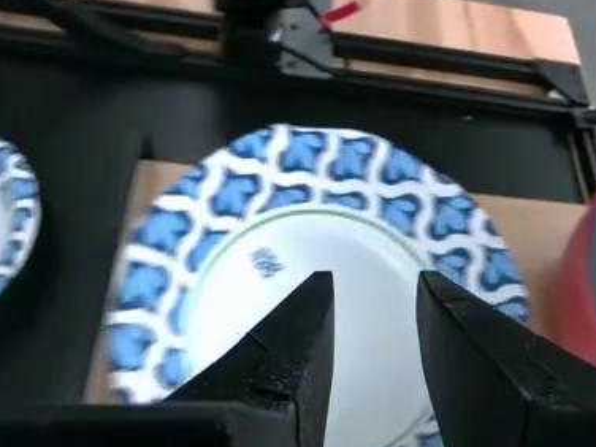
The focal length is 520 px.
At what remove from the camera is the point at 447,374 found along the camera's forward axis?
0.086 metres

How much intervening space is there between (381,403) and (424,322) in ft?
0.521

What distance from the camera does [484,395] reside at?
71 millimetres

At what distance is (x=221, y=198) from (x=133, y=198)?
6.7 centimetres

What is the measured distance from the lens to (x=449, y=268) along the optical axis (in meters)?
0.263

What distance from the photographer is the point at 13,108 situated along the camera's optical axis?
0.492m

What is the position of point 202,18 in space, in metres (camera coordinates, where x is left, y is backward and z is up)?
(0.101, -0.550, 0.218)

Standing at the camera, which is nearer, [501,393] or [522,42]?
[501,393]

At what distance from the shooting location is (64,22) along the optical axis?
0.488 meters

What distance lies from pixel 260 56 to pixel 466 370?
0.482m

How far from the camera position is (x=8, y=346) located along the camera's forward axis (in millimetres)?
394

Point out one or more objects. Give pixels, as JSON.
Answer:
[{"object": "patterned dish", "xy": [308, 260]}]

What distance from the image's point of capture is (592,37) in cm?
203.4

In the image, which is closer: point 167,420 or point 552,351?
point 167,420

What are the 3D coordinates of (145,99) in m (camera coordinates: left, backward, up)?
(0.148, -0.513, 0.122)

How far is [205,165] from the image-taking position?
250mm

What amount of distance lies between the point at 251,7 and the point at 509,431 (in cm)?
45.9

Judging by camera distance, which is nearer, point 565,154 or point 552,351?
point 552,351
